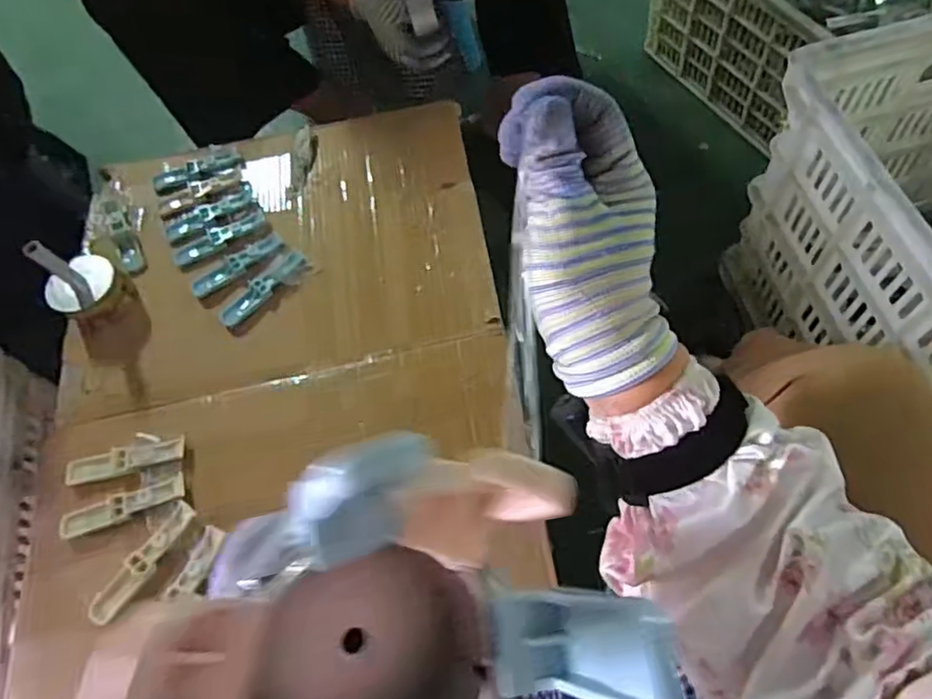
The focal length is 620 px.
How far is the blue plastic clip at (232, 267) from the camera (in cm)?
64.5
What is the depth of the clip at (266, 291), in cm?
63.4
